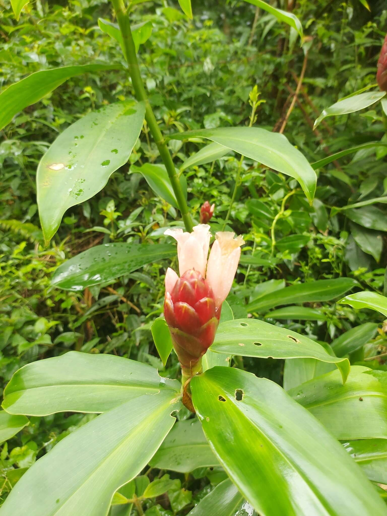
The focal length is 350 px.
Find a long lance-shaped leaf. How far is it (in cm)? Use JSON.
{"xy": [262, 152], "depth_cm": 29.7}
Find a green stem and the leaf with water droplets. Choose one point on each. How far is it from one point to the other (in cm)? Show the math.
Green stem: pixel (277, 218), depth ≈ 53.2 cm
Leaf with water droplets: pixel (85, 160), depth ≈ 26.6 cm
Gap in the image plane ≈ 21.0 cm
Depth gap = 53.2 − 26.6 = 26.6 cm
Distance = √(gap in the image plane² + depth gap²) = √(21.0² + 26.6²) = 33.9 cm
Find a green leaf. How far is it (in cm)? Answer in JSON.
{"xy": [80, 384], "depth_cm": 28.3}
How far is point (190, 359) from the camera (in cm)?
24.1
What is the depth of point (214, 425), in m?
0.198
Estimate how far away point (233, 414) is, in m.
0.205
